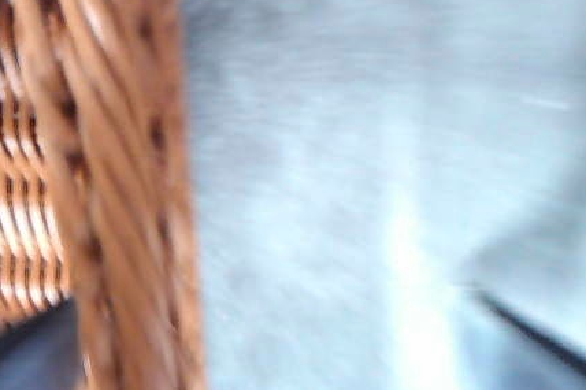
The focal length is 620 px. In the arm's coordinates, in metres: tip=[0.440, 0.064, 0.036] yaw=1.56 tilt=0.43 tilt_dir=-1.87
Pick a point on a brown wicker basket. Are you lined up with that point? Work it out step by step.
Brown wicker basket: at (66, 200)
Where the gripper would land: (315, 268)
Error right in the image ≈ -0.030 m
Error up in the image ≈ 0.026 m
Image right, in the arm's axes = (cos(yaw), sin(yaw)) = (cos(1.56), sin(1.56)) = (0.011, 1.000)
Image up, in the arm's axes = (-sin(yaw), cos(yaw)) = (-1.000, 0.011)
Move = error right * image right + error up * image up = -0.030 * (0.011, 1.000) + 0.026 * (-1.000, 0.011) = (-0.026, -0.030) m
Target = tip + move = (0.440, 0.064) + (-0.026, -0.030) = (0.414, 0.034) m
Distance to move = sqrt((-0.026)^2 + (-0.030)^2) = 0.040 m
Lined up (within 0.02 m)? 0.040 >= 0.02, so no
